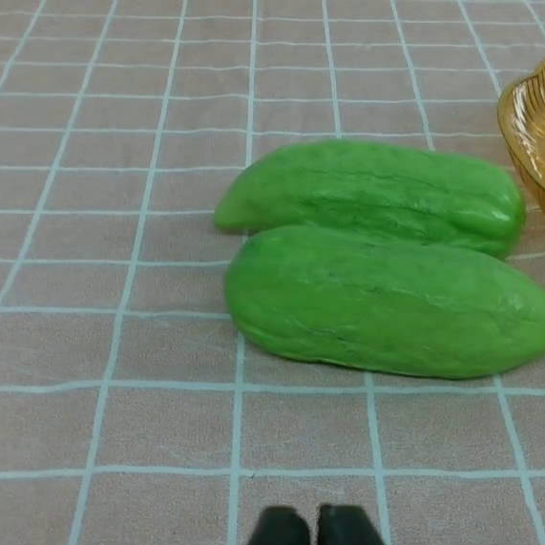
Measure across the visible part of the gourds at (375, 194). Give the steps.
Physical size ≈ 12.1 cm
Endpoints: (234, 181), (524, 208)
Size in pixels = √((524 - 234)² + (208 - 181)²) = 291 px
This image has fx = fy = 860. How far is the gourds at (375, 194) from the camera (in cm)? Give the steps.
Distance from the camera = focal length × physical size / size in pixels = 860 × 12.1 / 291 = 35.8 cm
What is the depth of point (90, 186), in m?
0.412
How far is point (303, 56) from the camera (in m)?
0.523
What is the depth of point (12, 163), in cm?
42.6
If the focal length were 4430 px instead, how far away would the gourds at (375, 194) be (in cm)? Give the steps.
Distance from the camera = focal length × physical size / size in pixels = 4430 × 12.1 / 291 = 184.2 cm
